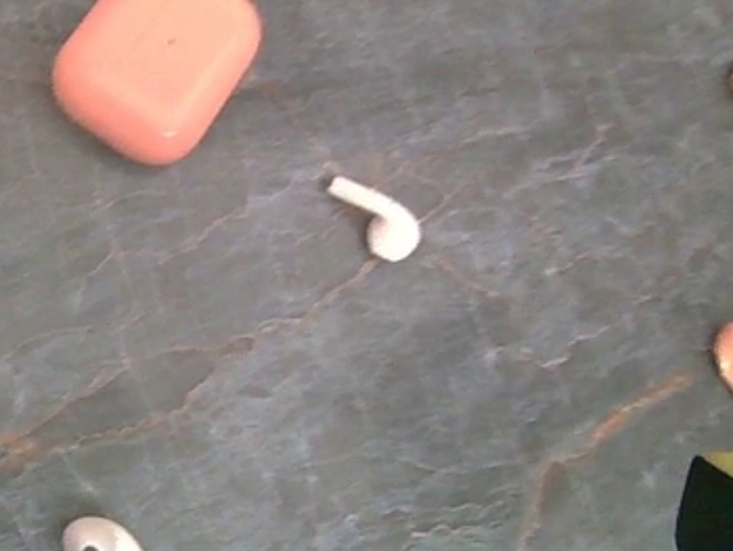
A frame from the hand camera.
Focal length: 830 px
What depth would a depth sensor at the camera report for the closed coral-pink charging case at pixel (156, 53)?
213 millimeters.
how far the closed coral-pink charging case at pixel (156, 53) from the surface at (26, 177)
49 millimeters.
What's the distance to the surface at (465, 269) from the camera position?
280 millimeters.
